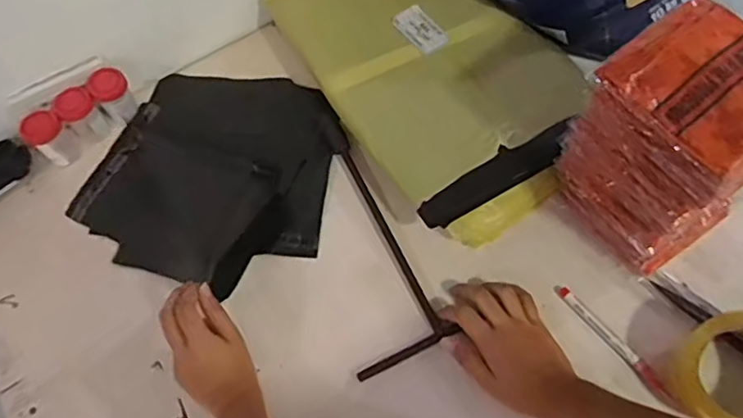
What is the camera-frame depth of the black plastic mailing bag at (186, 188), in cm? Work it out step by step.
Edge pixels: (98, 164), (257, 254)
Real size parallel to the image plane ≈ 20.8 cm
Size in the image = √((257 − 98)² + (254 − 164)²) = 183 px
Focal length ≈ 600 px
Distance = focal length × real size ÷ size in the image = 600 × 20.8 ÷ 183 = 68.2 cm
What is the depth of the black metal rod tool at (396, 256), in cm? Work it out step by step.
Edge pixels: (347, 138), (462, 331)
Real size parallel to the image plane ≈ 25.3 cm
Size in the image = √((462 − 347)² + (331 − 138)²) = 225 px
Distance = focal length × real size ÷ size in the image = 600 × 25.3 ÷ 225 = 67.5 cm
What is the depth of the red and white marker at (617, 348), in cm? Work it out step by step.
Edge pixels: (561, 286), (681, 410)
Real size parallel to the image plane ≈ 16.8 cm
Size in the image = √((681 − 561)² + (410 − 286)²) = 173 px
Distance = focal length × real size ÷ size in the image = 600 × 16.8 ÷ 173 = 58.3 cm
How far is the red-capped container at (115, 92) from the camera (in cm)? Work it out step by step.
Edge pixels: (93, 72), (135, 114)
Real size parallel to the image plane ≈ 7.4 cm
Size in the image = √((135 − 93)² + (114 − 72)²) = 59 px
Distance = focal length × real size ÷ size in the image = 600 × 7.4 ÷ 59 = 75.3 cm
